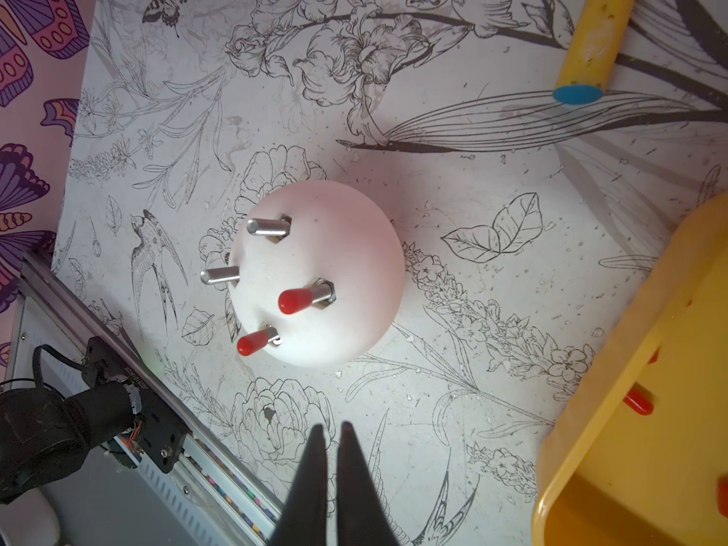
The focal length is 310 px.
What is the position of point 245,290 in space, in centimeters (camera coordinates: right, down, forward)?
(-6.7, 0.9, 16.4)

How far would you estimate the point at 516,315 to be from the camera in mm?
234

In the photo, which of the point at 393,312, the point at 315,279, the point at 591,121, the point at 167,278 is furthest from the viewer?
the point at 167,278

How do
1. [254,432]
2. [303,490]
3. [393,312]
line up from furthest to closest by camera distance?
[254,432] → [393,312] → [303,490]

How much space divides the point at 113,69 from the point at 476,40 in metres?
0.42

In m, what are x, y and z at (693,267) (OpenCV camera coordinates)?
(0.143, -0.003, 0.154)

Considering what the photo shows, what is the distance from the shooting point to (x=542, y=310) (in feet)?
0.75

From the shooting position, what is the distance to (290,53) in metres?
0.27

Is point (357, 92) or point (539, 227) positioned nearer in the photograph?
point (539, 227)

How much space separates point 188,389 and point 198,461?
8.2 centimetres

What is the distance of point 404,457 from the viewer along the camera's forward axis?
270mm

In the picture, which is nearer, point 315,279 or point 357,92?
point 315,279

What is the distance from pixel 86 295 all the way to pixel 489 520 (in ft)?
1.77

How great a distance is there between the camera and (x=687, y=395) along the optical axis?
207mm

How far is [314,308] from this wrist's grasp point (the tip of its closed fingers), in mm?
70

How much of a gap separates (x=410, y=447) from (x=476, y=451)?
0.05m

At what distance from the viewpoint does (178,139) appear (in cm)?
32.0

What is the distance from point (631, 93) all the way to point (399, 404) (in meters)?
0.25

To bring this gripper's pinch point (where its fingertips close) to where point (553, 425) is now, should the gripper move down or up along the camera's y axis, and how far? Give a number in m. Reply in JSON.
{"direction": "down", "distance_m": 0.050}

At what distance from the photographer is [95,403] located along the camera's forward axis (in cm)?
32.5

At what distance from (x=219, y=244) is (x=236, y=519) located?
292 millimetres

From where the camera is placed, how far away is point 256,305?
6.39 inches

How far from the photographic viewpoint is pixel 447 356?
0.25 meters

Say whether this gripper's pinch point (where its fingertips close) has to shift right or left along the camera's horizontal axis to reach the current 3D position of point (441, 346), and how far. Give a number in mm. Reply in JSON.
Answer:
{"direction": "right", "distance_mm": 69}

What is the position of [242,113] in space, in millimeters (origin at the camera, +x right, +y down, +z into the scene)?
(-122, -148, 291)

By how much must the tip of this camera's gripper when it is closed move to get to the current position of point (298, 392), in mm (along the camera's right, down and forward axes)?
(-56, 60, 203)

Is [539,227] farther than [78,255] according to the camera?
No
